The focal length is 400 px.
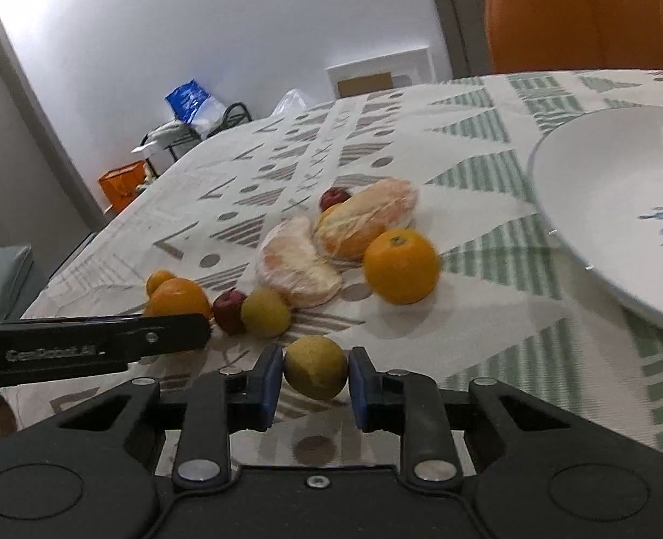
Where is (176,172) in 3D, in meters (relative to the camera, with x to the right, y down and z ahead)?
(-0.211, -0.131, 0.510)

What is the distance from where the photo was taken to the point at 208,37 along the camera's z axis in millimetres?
1645

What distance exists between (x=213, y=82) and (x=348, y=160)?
1.807m

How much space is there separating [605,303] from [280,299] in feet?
0.551

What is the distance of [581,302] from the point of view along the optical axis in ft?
0.543

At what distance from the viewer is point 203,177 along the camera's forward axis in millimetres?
448

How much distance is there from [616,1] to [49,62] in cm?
290.5

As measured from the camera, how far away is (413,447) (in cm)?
6.5

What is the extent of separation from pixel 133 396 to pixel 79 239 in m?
2.966

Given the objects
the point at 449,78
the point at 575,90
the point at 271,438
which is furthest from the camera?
the point at 449,78

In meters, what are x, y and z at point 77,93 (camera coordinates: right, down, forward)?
(-1.630, -1.126, 2.035)

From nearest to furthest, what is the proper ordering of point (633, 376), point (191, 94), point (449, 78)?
1. point (633, 376)
2. point (449, 78)
3. point (191, 94)

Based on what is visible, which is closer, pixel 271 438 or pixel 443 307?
pixel 271 438

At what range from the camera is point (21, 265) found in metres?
1.227

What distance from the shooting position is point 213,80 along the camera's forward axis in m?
1.811

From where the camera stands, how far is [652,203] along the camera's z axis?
18.6 cm

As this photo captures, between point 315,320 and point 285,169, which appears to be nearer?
point 315,320

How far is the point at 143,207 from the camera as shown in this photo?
44.5 centimetres

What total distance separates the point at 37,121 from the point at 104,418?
287.3 cm

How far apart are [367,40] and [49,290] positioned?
62.34 inches

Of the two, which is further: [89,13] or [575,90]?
[89,13]

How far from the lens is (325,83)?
1690mm

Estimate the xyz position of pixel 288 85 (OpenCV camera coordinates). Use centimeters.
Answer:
(-19.8, -85.9, 173.9)
